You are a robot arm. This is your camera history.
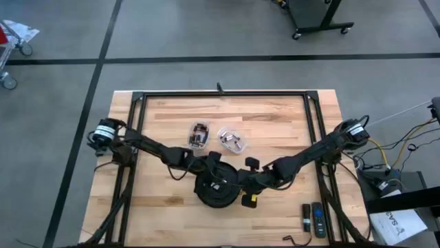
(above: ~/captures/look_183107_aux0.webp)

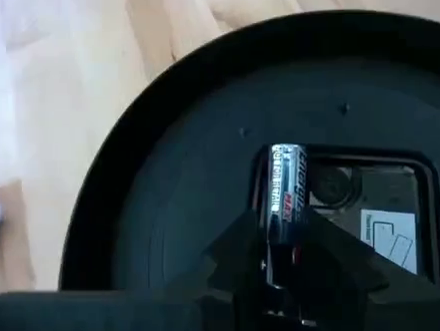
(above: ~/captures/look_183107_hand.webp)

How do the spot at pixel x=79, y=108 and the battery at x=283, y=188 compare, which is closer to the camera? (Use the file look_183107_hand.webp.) The battery at x=283, y=188 is in front.
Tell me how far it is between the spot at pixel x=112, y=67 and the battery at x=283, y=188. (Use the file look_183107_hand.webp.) Best guess: 145 mm.
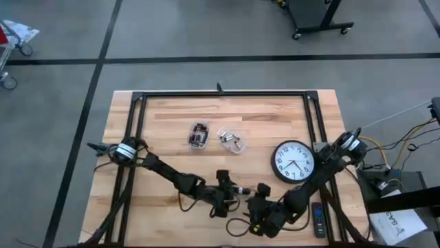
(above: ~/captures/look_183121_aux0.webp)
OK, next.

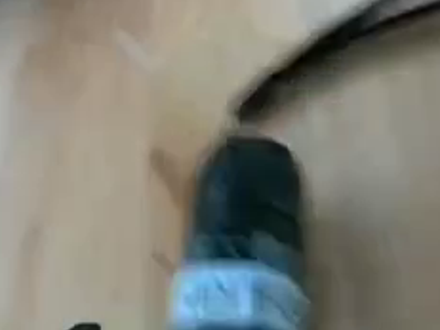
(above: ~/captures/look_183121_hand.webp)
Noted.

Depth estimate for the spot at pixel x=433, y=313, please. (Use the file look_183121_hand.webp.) It's about 137 mm away.
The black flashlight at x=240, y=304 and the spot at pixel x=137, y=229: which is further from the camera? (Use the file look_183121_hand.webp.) The spot at pixel x=137, y=229 is farther.
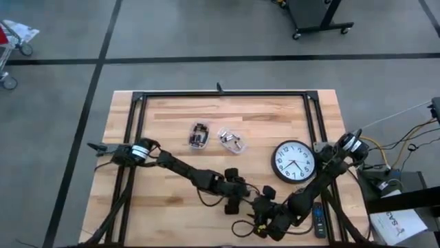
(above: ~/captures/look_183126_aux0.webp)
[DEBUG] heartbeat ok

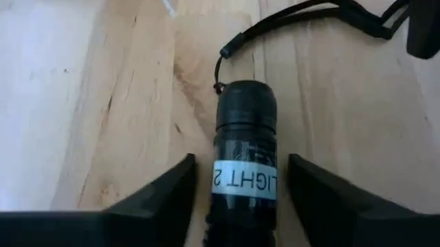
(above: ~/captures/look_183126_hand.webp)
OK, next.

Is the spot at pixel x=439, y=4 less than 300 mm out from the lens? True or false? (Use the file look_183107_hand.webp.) true
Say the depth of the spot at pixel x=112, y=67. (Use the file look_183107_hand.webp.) Estimated at 197 mm.
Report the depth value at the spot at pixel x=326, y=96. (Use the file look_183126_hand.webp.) It's 117 mm away.
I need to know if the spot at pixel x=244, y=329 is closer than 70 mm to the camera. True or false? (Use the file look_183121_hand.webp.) false
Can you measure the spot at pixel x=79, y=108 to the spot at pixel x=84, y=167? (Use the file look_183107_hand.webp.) Around 38 mm.
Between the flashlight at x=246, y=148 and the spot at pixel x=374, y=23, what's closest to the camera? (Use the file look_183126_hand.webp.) The flashlight at x=246, y=148 sits closer.
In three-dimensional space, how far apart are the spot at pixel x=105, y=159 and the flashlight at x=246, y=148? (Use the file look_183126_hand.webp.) Estimated: 70 mm.
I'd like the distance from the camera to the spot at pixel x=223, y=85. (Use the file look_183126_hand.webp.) That's 117 mm.
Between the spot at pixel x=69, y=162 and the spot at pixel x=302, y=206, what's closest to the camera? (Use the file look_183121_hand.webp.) That would be the spot at pixel x=302, y=206.
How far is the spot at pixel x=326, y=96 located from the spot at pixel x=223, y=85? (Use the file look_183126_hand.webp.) 55 mm
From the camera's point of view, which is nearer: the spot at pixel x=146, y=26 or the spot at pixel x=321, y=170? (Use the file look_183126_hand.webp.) Closer: the spot at pixel x=321, y=170
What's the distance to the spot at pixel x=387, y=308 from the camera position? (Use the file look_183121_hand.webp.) Approximately 140 mm.
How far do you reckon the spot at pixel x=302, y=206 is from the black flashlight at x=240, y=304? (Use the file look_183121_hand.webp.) roughly 34 mm
